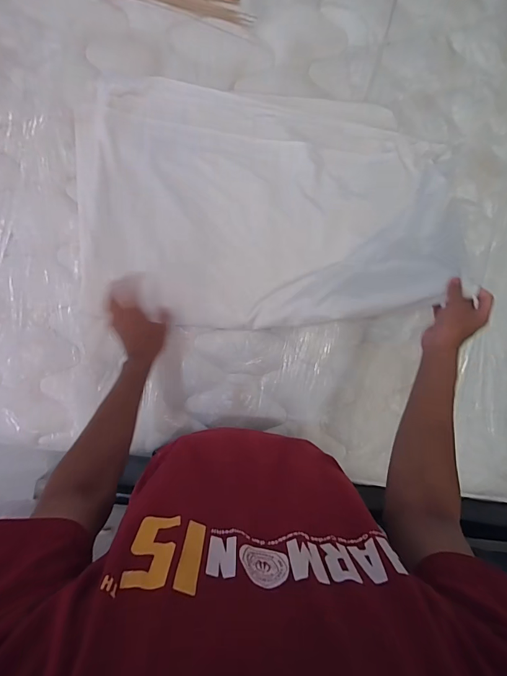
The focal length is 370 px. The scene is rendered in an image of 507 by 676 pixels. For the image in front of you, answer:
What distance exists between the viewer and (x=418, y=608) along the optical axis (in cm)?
25.9

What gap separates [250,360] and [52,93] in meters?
0.642

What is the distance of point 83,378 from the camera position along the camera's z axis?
0.744 m

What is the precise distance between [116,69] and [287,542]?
2.772ft

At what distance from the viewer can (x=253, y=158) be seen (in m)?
0.736

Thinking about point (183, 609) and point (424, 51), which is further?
point (424, 51)

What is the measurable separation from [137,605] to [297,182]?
0.716 meters

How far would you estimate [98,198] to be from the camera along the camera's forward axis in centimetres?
70.9

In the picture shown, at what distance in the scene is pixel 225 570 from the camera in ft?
0.930

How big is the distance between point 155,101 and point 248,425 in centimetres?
65.9

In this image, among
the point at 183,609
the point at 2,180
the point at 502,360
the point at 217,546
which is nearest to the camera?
the point at 183,609

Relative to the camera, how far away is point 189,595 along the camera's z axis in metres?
0.254

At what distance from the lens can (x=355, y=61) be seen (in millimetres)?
759

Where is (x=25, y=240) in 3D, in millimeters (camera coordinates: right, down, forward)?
(-447, -190, 717)

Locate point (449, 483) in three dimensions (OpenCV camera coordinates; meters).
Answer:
(0.246, 0.182, 0.460)

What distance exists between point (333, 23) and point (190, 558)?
3.123 feet

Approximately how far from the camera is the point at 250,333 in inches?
30.05

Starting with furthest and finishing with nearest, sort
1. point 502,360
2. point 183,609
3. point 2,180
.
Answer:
point 502,360 > point 2,180 > point 183,609

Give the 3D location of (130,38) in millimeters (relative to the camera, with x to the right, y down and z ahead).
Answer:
(-237, -577, 706)

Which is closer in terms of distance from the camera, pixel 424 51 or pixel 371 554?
pixel 371 554

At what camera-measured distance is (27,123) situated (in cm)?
70.3

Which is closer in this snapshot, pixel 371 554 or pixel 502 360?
pixel 371 554

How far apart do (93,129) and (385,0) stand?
0.647 metres
